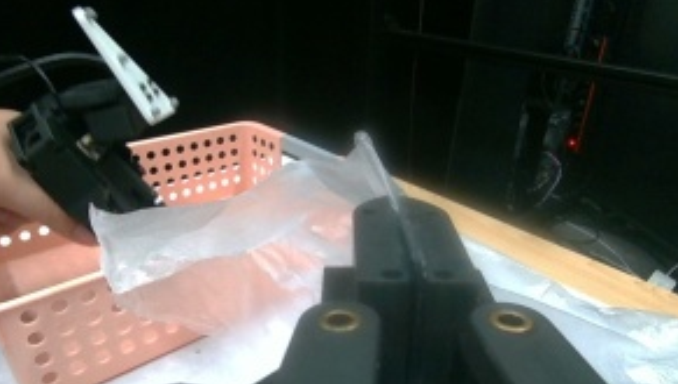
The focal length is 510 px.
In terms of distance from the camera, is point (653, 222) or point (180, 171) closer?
point (180, 171)

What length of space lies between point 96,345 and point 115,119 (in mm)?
138

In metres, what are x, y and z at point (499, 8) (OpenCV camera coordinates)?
(0.478, -0.543, 1.520)

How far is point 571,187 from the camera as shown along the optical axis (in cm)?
200.7

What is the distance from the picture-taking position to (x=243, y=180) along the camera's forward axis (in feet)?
1.882

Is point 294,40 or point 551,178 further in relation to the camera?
point 551,178

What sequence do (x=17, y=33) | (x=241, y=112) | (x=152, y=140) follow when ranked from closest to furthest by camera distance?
(x=152, y=140) → (x=17, y=33) → (x=241, y=112)

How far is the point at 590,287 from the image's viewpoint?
44.7 centimetres

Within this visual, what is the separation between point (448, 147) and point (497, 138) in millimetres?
208

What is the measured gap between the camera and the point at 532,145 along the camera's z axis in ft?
6.282

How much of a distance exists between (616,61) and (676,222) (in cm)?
67.2

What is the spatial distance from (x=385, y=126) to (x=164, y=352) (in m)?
1.297

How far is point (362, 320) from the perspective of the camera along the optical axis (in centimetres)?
7.1

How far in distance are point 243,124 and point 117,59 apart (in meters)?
0.236

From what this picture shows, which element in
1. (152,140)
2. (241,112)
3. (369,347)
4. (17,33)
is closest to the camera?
(369,347)

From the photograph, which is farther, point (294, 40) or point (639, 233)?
point (639, 233)

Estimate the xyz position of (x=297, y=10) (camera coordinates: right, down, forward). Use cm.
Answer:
(-10.9, -47.8, 137.7)

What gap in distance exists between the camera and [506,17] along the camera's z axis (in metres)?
1.554

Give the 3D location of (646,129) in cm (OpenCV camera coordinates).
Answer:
(106.3, -21.7, 172.4)

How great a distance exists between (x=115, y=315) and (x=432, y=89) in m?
1.358

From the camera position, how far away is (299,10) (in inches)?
54.52

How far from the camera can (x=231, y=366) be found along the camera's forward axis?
13.03 inches

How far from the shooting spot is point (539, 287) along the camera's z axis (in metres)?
0.415
